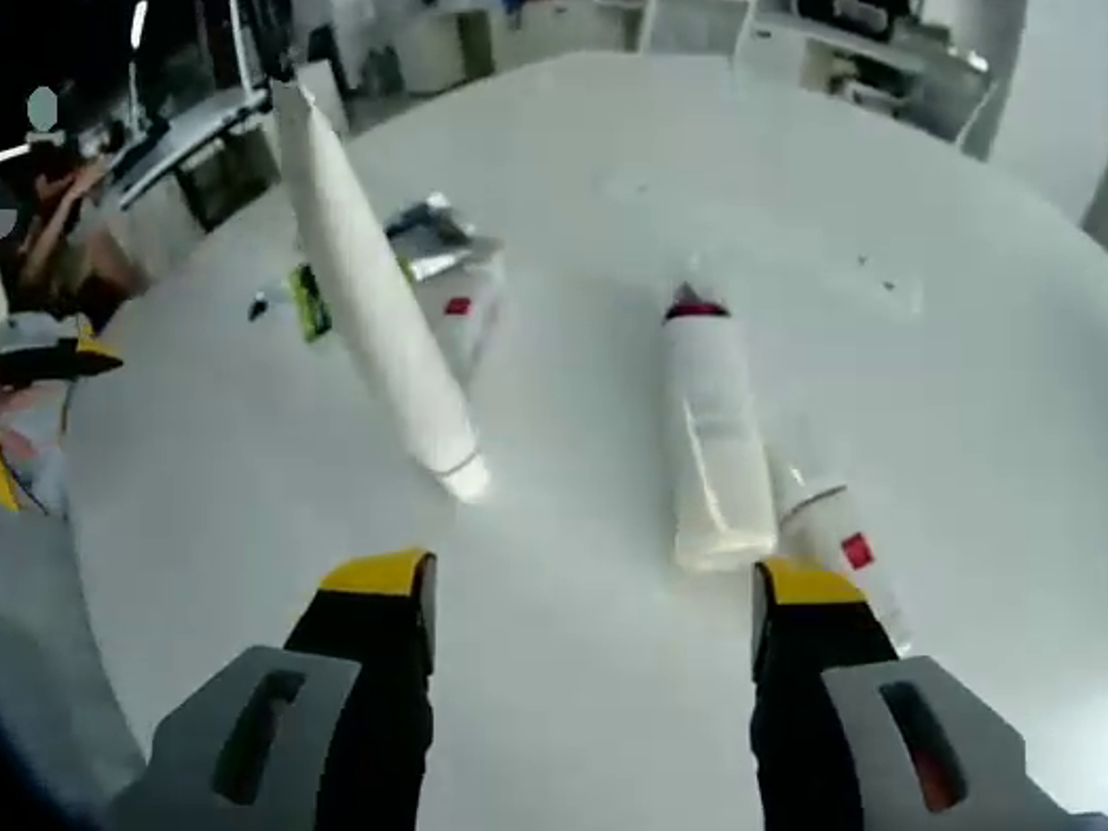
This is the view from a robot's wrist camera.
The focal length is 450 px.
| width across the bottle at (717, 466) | 39 mm |
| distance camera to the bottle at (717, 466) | 168 mm |
